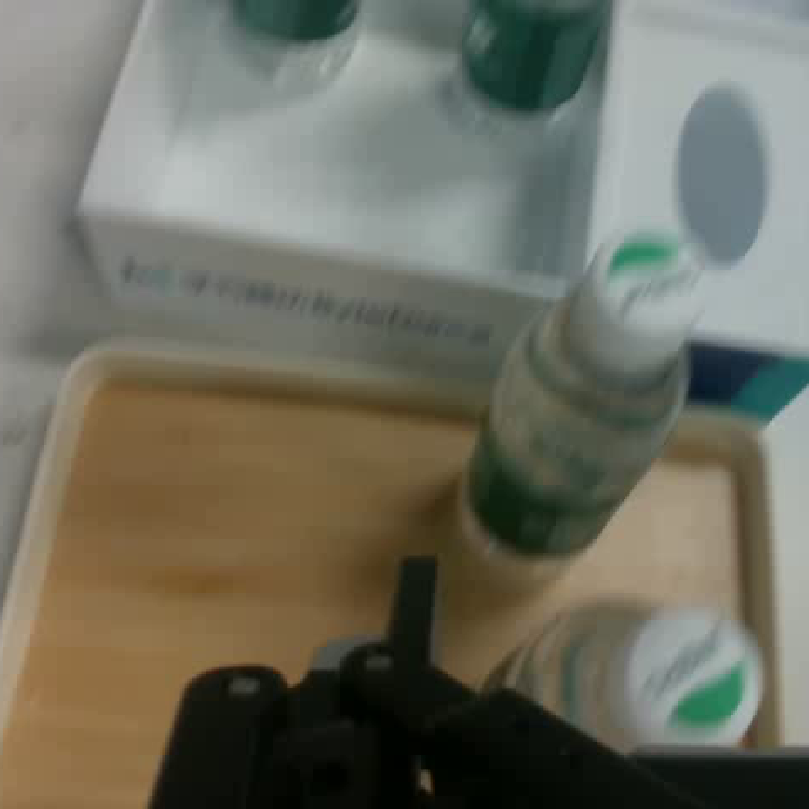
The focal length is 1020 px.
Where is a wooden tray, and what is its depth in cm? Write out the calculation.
Position in the image: (204, 540)
Edges: (12, 578), (771, 578)
Span in pixels = 771 - 12 = 759 px
Physical span ~ 30.6 cm
Depth = focal length * physical span / span in pixels = 1020 * 30.6 / 759 = 41.1 cm
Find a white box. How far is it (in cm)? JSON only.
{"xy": [457, 221], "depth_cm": 48.6}
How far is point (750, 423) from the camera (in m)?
0.461
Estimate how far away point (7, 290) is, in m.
0.441
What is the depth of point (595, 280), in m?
0.279
